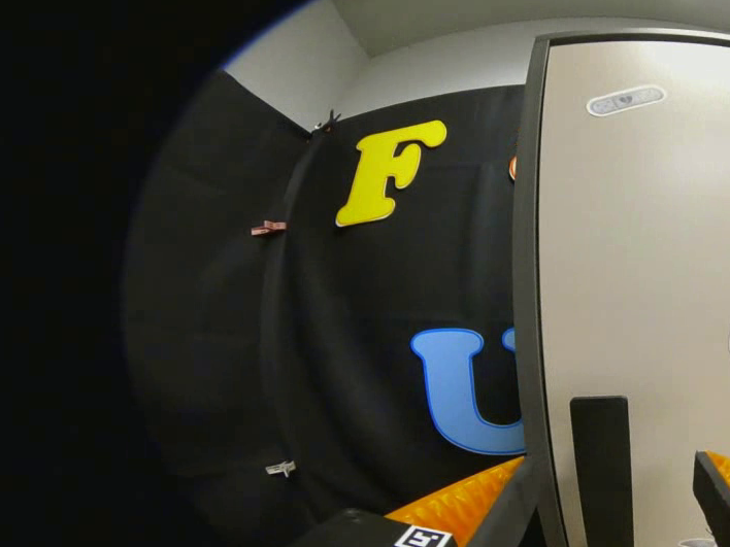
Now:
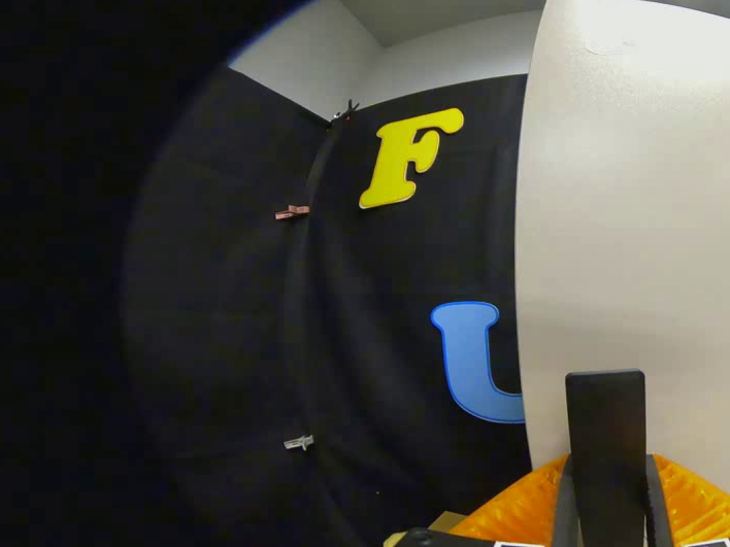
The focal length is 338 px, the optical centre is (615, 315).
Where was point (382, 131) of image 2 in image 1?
[362, 143]
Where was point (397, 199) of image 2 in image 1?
[375, 217]
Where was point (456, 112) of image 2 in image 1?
[439, 125]
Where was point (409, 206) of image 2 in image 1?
[388, 224]
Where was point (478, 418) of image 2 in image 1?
[464, 450]
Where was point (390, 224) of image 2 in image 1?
[367, 243]
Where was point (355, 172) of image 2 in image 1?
[333, 187]
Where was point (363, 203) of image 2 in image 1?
[340, 220]
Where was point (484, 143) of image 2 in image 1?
[467, 159]
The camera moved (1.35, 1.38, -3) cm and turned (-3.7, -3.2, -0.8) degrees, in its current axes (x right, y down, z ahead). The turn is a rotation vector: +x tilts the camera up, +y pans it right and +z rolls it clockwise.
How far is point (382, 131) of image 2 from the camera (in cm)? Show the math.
Match in image 1: (362, 143)
Lens distortion: too large to triangulate
Depth by eye ≈ 64.9 cm
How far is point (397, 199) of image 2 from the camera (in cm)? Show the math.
Match in image 1: (375, 217)
Lens distortion: too large to triangulate
Depth by eye ≈ 64.5 cm
